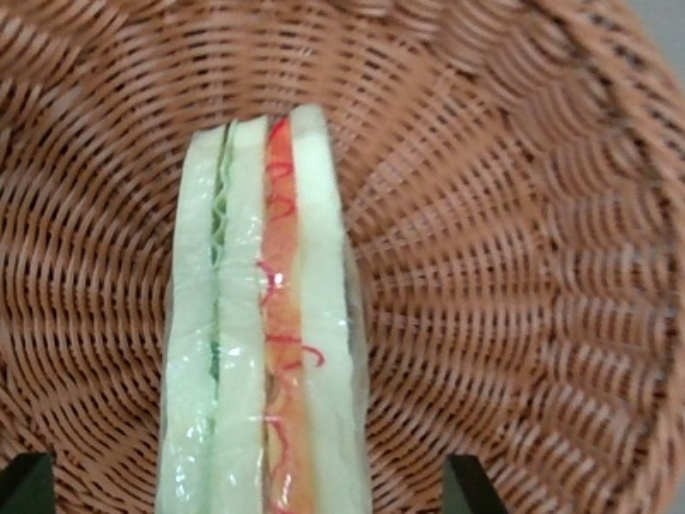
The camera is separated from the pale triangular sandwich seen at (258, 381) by 16.7 cm.
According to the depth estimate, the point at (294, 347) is 17.1 cm from the camera.
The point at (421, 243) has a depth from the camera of 24.5 cm.
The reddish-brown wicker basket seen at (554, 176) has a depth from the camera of 23.5 cm.
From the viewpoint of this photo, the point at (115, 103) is 23.5 cm away.
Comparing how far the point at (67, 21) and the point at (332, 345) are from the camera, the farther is the point at (67, 21).
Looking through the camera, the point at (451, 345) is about 25.4 cm away.
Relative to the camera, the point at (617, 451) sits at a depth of 22.8 cm.
